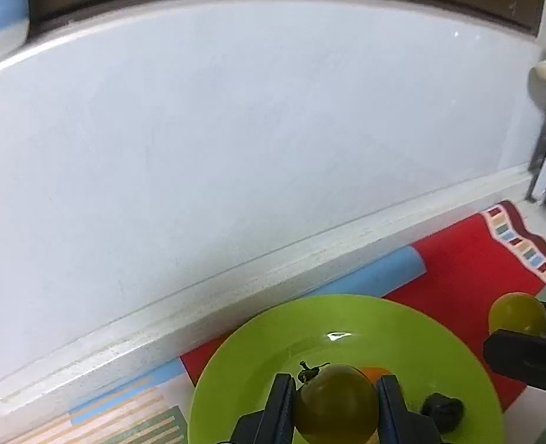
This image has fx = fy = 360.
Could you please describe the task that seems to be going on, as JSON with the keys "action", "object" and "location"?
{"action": "picking up or putting down", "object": "round greenish fruit", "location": "green plate"}
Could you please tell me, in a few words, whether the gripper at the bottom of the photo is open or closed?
Closed around a round greenish fruit.
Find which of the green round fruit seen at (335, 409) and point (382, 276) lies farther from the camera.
point (382, 276)
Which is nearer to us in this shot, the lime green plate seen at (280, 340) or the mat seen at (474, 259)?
the lime green plate
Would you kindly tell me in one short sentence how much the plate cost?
I'm sorry, but I can't tell the plate's price from the photo.
